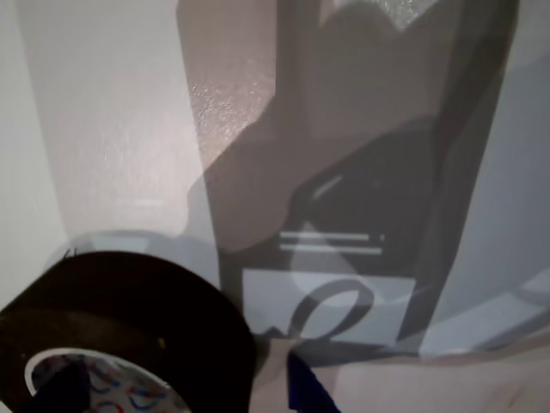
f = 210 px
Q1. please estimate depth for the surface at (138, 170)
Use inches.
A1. 2.8 inches

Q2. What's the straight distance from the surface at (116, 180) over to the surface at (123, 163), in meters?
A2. 0.008 meters

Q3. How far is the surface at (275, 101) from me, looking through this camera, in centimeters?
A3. 5.8 centimeters

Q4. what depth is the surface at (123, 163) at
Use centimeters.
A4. 7.0 centimeters

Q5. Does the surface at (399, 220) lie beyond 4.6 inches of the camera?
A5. No

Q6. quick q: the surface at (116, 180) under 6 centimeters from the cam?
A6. No

